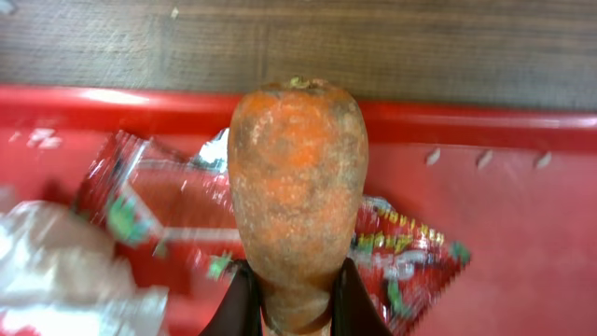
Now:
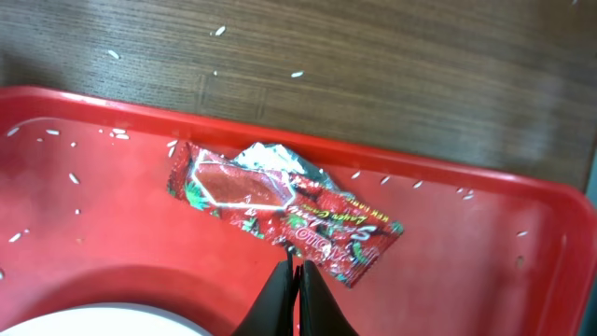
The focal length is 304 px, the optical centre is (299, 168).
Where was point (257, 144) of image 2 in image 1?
moved
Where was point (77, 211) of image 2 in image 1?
hidden
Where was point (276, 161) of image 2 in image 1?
moved
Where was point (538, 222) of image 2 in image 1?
out of view
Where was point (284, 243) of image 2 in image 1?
hidden
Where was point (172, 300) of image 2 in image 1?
out of view
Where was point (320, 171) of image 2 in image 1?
moved
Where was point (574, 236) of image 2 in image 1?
out of view
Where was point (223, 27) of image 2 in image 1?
out of view
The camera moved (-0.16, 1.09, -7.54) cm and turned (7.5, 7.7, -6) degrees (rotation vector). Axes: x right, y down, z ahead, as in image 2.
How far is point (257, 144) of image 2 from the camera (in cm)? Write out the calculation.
Match in image 1: it moved, so can't triangulate
Depth by eye ≈ 17.3 cm
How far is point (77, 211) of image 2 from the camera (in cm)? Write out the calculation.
Match in image 1: hidden, so can't triangulate
Depth by eye ≈ 17.4 cm
